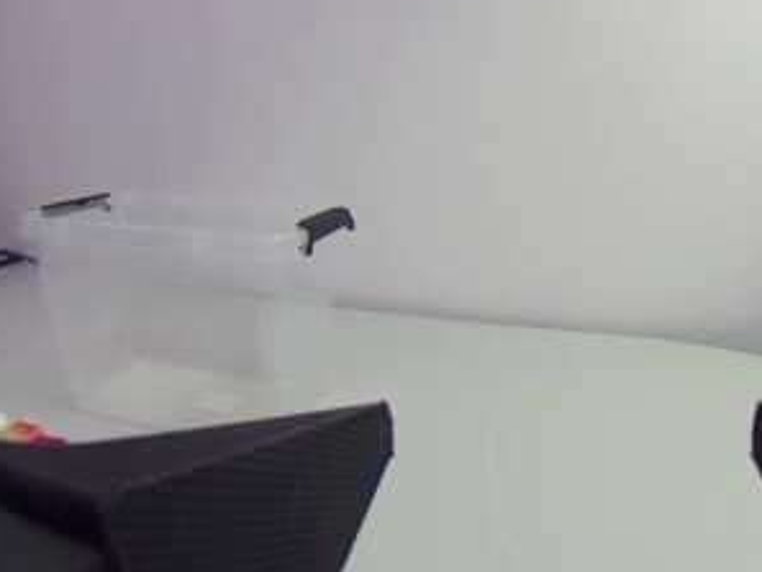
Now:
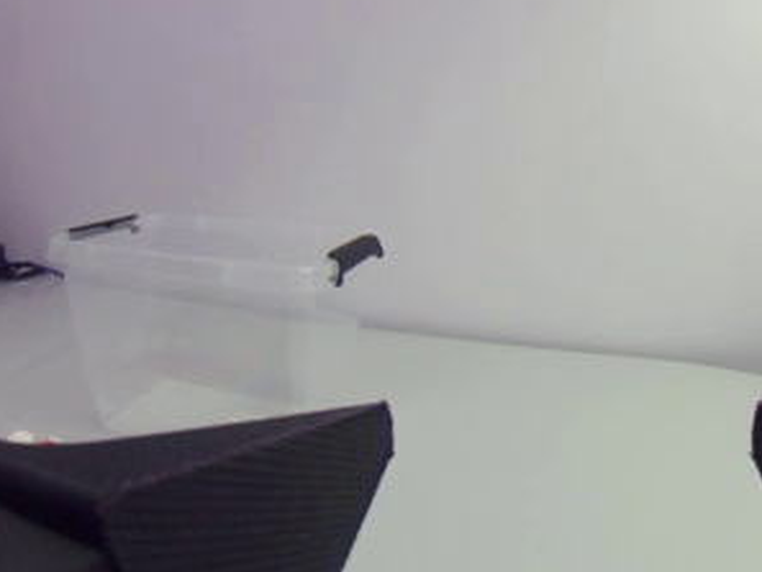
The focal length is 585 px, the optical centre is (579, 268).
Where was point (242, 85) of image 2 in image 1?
[216, 66]
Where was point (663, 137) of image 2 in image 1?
[638, 114]
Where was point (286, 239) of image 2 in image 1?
[256, 212]
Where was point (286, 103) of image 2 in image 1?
[259, 83]
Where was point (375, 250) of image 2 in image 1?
[346, 222]
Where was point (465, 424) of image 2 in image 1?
[440, 402]
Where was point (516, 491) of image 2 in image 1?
[493, 467]
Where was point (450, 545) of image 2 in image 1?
[425, 522]
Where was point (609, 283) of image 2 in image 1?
[584, 261]
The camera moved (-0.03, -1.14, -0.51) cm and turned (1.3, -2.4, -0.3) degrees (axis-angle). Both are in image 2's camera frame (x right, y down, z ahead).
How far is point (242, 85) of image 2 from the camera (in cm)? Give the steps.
In image 1: (216, 66)
Lens distortion: too large to triangulate
Estimated depth ≈ 73.0 cm
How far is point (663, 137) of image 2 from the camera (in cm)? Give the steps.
In image 1: (638, 114)
Lens distortion: small
With the camera's turn undone = (638, 114) rotated by (-1.3, 2.4, 0.3) degrees = (663, 128)
Shift in y = 128 − 137 = -9 px, too small to triangulate
Estimated depth ≈ 77.1 cm
